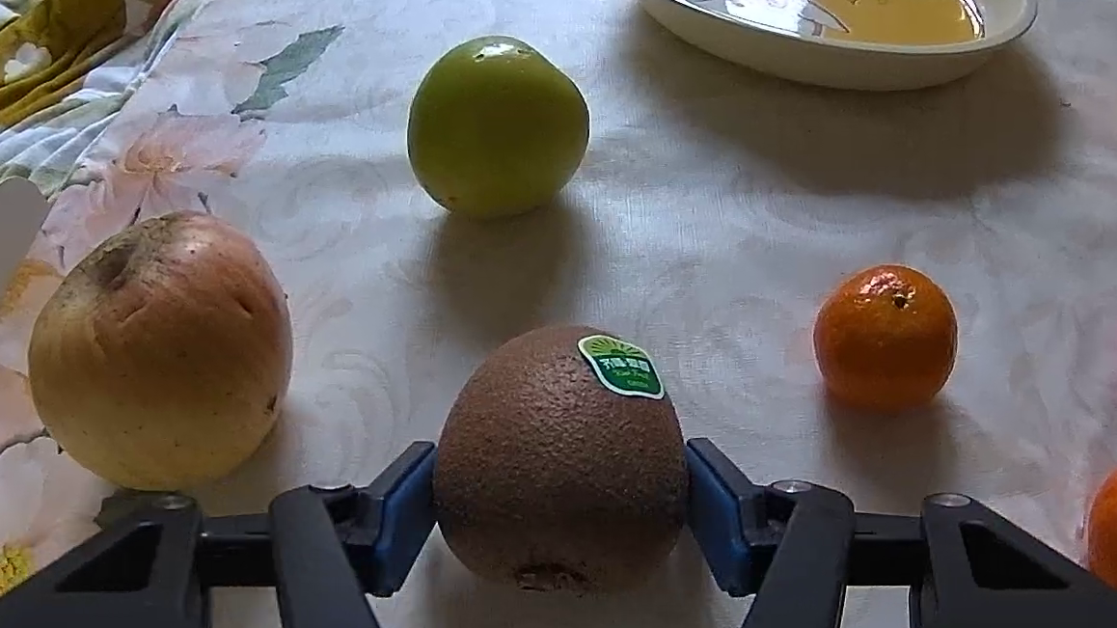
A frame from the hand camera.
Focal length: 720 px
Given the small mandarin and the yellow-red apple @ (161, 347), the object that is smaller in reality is the small mandarin.
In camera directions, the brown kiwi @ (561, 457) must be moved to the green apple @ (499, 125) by 1.7cm left, 7.4cm up and 7.2cm forward.
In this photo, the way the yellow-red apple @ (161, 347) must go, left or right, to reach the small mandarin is right.
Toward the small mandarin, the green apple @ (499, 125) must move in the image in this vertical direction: down.
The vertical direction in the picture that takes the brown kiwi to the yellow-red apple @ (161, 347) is up.
